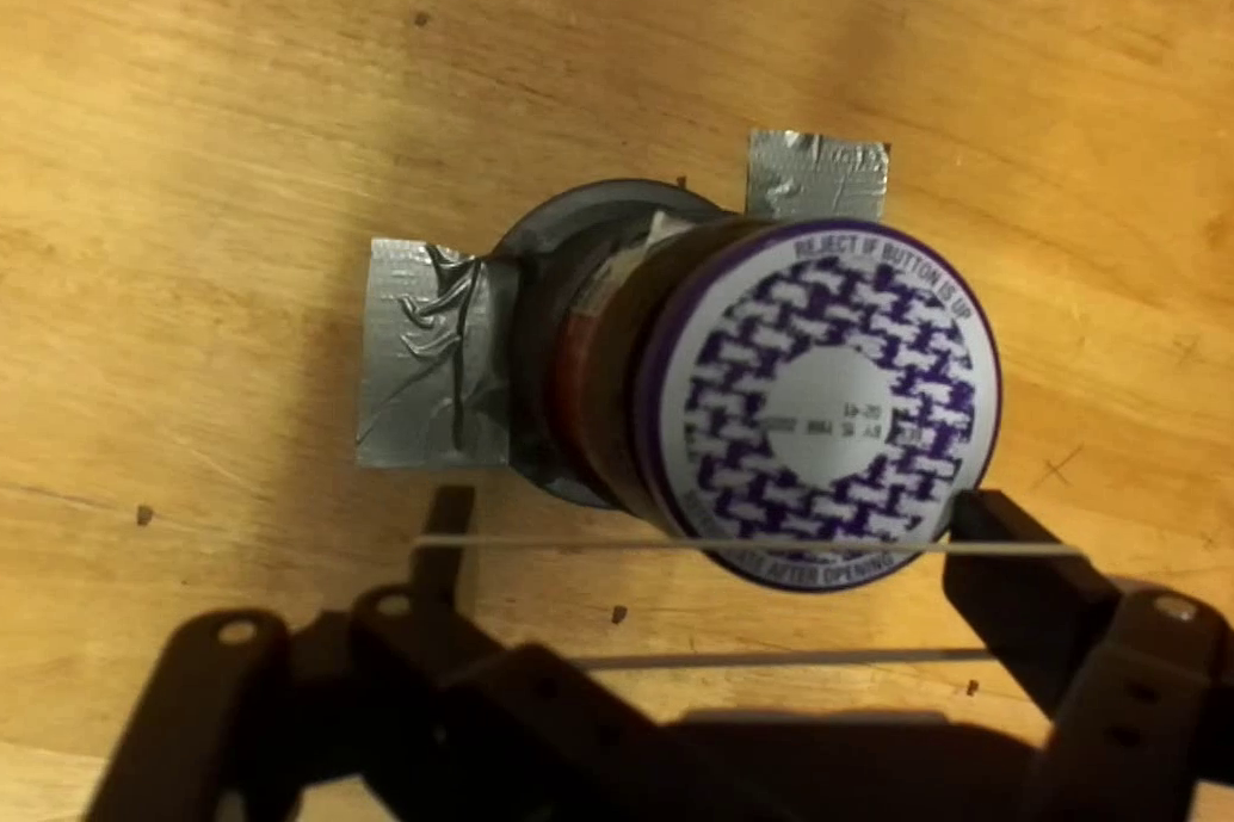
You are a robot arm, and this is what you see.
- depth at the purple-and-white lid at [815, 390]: 14.4cm
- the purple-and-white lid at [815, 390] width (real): 6.4cm
